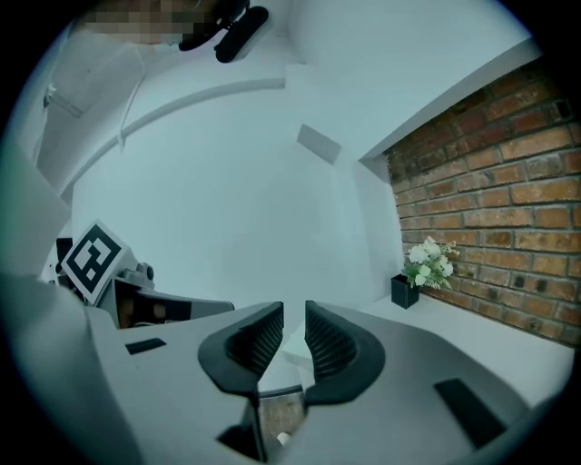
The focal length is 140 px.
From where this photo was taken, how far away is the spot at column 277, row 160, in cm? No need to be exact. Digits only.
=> 69
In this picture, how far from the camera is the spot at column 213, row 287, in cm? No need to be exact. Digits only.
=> 63
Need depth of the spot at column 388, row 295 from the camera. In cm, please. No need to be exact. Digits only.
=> 57
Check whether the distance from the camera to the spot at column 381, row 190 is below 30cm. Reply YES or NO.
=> NO
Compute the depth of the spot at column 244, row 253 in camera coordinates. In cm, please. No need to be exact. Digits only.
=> 66
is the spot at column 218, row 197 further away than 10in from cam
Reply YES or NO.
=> YES
